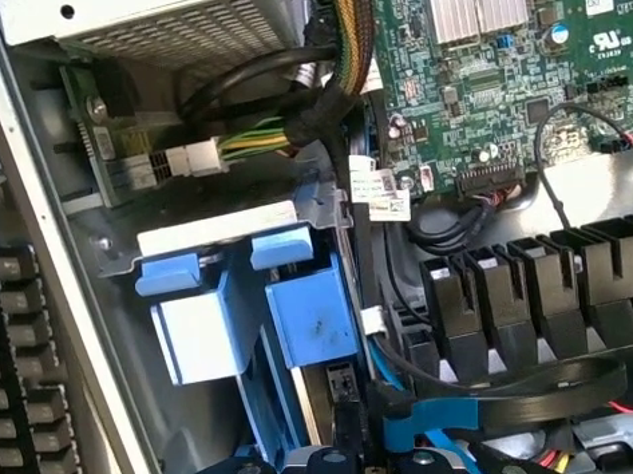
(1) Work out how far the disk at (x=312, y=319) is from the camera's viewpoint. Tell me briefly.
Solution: Along the camera's viewing axis, the disk at (x=312, y=319) is 0.151 m out.
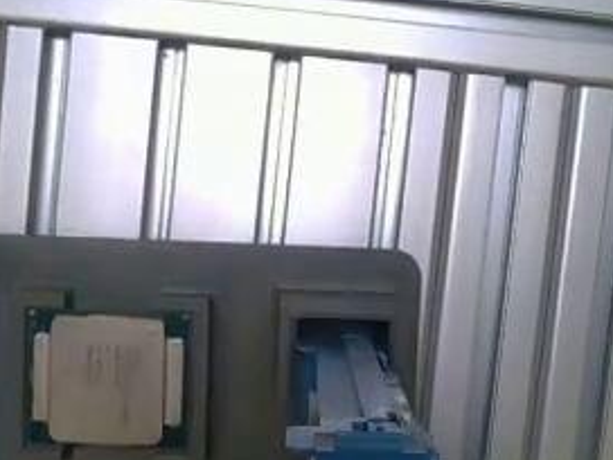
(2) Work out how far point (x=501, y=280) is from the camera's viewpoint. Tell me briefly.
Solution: Along the camera's viewing axis, point (x=501, y=280) is 0.305 m out.
